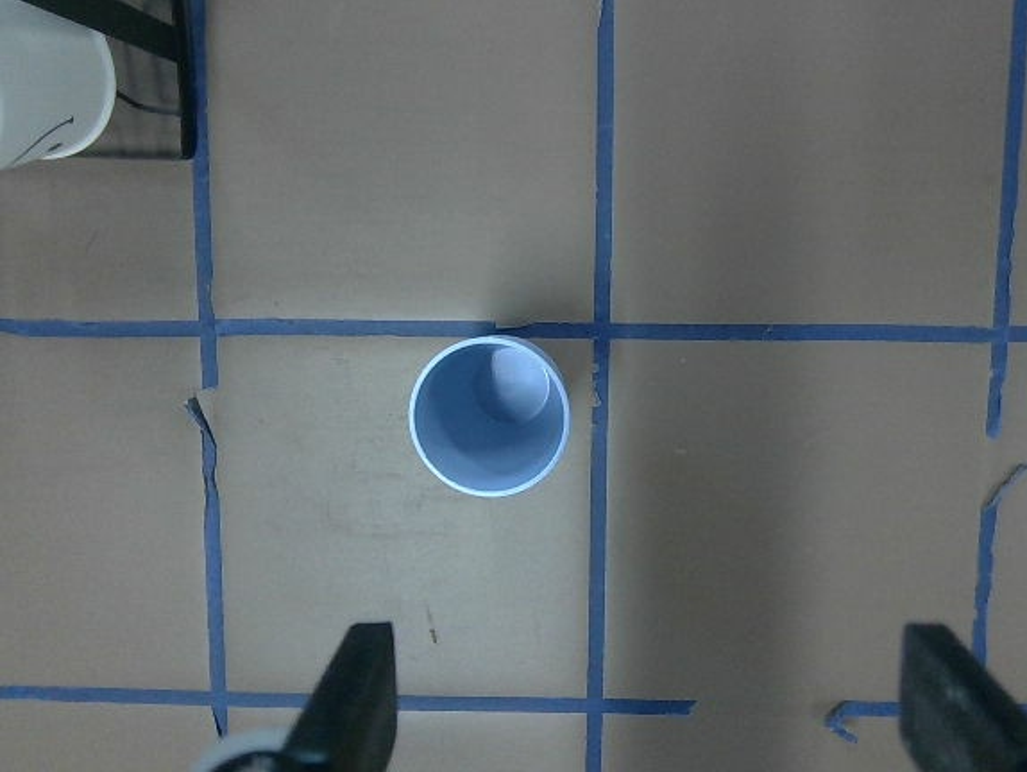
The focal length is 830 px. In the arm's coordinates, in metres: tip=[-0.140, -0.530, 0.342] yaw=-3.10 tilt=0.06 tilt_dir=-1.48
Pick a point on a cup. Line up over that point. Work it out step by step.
Cup: pixel (491, 396)
Going straight down, the gripper lands at: (604, 408)
Gap right in the image ≈ -0.069 m
Gap up in the image ≈ 0.009 m
Image right, in the arm's axes = (cos(yaw), sin(yaw)) = (cos(-3.10), sin(-3.10)) = (-0.999, -0.042)
Image up, in the arm's axes = (-sin(yaw), cos(yaw)) = (0.042, -0.999)
Move = gap right × image right + gap up × image up = -0.069 × (-0.999, -0.042) + 0.009 × (0.042, -0.999) = (0.069, -0.006) m
New position = tip + move = (-0.140, -0.530) + (0.069, -0.006) = (-0.071, -0.536) m
Length of the move = √(0.069² + (-0.006)²) = 0.069 m
Already lined up (within 0.02 m)? 0.069 ≥ 0.02, so no
